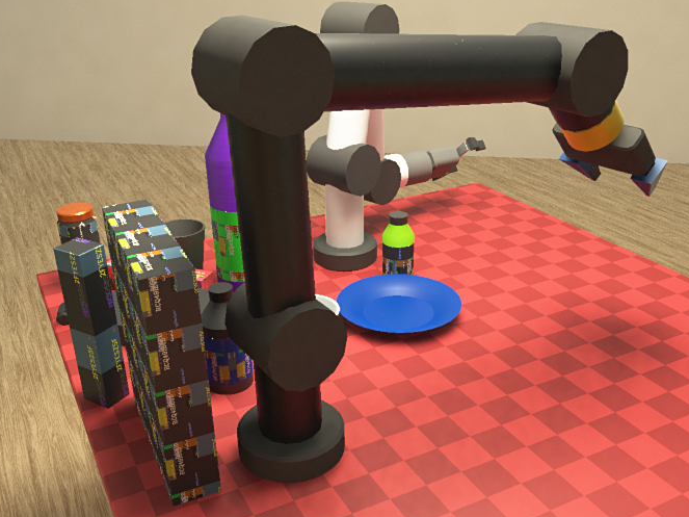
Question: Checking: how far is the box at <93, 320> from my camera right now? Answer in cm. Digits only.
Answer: 85.9

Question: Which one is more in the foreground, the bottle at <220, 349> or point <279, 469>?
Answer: point <279, 469>

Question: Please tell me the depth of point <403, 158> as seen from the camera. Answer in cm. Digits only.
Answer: 139.3

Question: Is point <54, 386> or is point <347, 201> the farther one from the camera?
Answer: point <54, 386>

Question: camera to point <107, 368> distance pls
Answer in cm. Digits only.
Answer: 89.4

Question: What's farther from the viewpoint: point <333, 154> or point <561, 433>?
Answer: point <333, 154>

